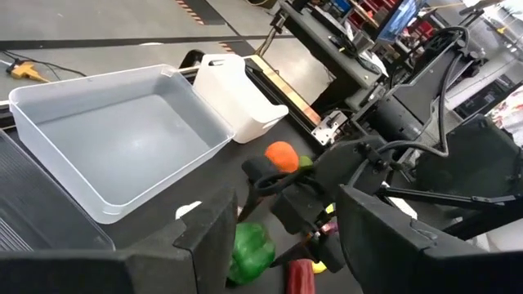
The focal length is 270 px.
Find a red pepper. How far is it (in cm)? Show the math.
Position in the image: (295, 277)
Endpoints: (287, 276), (313, 276)
Span in the image = 313 - 287 = 26 px
Physical span: about 4.1 cm
Depth = focal length * physical span / span in the image = 270 * 4.1 / 26 = 42.6 cm
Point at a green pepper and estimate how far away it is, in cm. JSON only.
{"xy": [255, 247], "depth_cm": 35.2}
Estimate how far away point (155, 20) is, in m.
2.345
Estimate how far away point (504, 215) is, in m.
0.598
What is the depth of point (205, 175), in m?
0.466
